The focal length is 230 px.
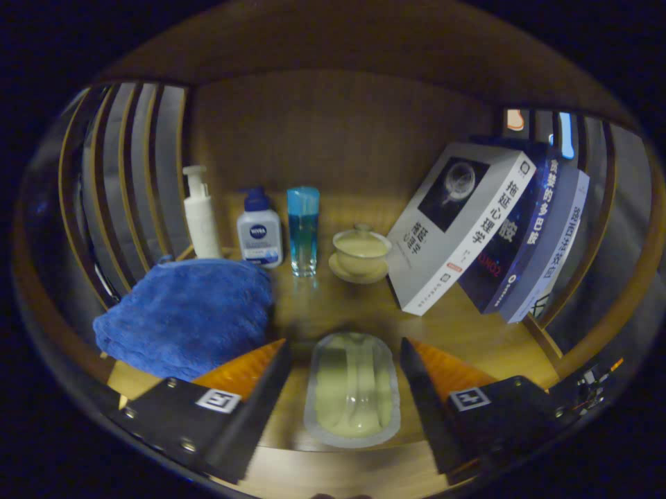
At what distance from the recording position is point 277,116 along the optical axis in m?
0.28

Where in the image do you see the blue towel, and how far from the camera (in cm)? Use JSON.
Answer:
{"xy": [184, 314], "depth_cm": 16.6}

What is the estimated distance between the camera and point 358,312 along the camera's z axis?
26.3cm

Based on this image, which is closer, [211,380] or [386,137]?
[211,380]

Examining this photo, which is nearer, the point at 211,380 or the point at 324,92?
the point at 211,380

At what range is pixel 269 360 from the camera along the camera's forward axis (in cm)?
11.4

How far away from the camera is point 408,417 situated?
13.4cm

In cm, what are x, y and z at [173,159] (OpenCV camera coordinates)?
(-25.3, -16.4, 26.3)

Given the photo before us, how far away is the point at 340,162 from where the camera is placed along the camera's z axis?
0.32 m

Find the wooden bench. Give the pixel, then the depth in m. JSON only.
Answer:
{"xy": [344, 305], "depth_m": 0.275}

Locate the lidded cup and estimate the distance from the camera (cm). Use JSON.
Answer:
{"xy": [361, 254], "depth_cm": 27.8}

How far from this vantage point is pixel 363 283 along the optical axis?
0.995 feet

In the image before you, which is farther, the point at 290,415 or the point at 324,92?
the point at 324,92

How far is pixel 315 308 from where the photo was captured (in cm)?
26.9

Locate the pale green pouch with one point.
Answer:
(352,390)

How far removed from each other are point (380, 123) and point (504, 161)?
0.642 feet

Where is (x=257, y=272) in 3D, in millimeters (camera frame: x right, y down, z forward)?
(-87, 29, 249)

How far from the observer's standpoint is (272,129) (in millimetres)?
290

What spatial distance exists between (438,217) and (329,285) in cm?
17.8

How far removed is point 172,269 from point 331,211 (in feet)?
0.84

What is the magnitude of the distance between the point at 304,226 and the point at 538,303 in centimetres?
34.8
